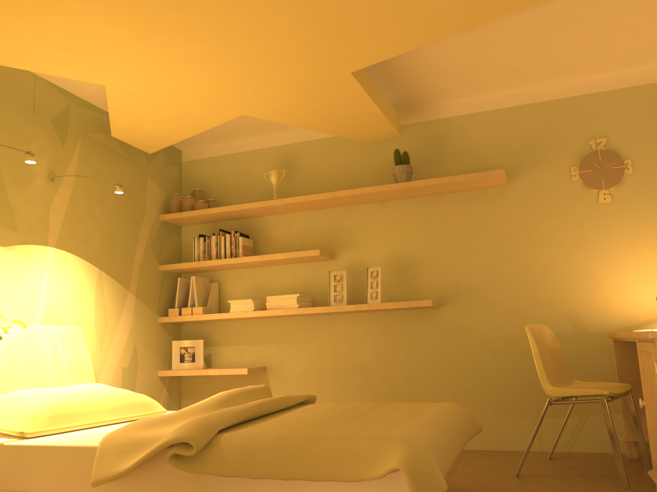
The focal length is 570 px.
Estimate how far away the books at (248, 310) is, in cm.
424.9
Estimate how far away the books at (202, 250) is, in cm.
444.5
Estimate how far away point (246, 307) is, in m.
4.247
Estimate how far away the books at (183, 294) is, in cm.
445.3
